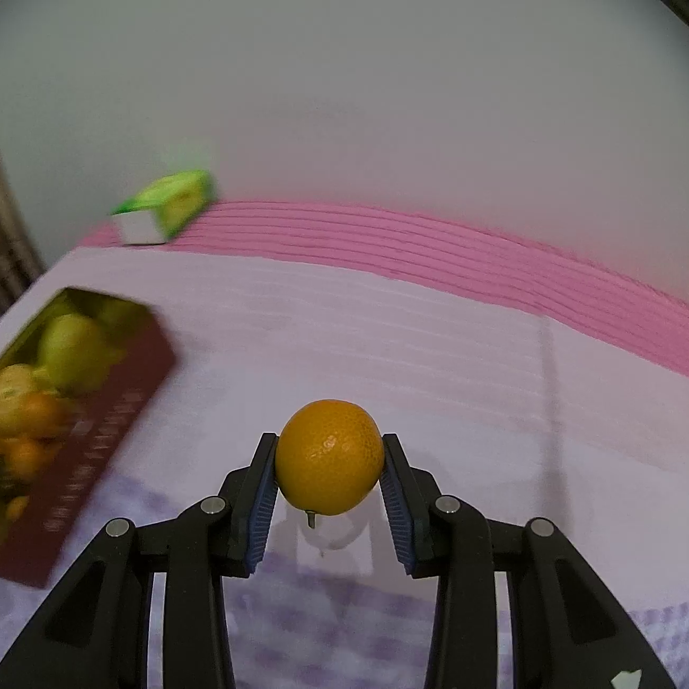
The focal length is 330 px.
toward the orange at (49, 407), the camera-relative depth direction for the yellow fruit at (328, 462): farther
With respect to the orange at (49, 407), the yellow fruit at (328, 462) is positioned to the right in the frame.
